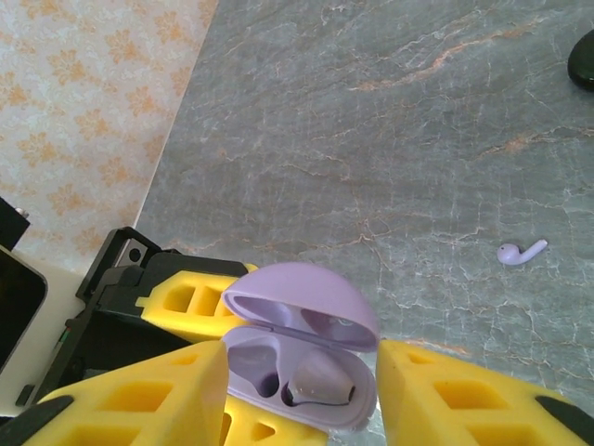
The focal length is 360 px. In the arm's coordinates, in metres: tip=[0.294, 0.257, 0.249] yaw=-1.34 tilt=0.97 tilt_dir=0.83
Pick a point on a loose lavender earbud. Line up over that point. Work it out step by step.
Loose lavender earbud: at (511, 254)
Where the gripper would land: (319, 355)
Offset right in the image ≈ 0.018 m
Offset up in the image ≈ 0.058 m
Image right, in the arm's axes = (cos(yaw), sin(yaw)) = (cos(-1.34), sin(-1.34)) = (0.229, -0.973)
Image up, in the arm's axes = (-sin(yaw), cos(yaw)) = (0.973, 0.229)
Move = offset right · image right + offset up · image up = 0.018 · (0.229, -0.973) + 0.058 · (0.973, 0.229) = (0.061, -0.004) m
Target = tip + move = (0.294, 0.257) + (0.061, -0.004) = (0.355, 0.253) m
Distance to move = √(0.061² + (-0.004)²) = 0.061 m
Lined up before moving (within 0.02 m)? 0.061 ≥ 0.02, so no
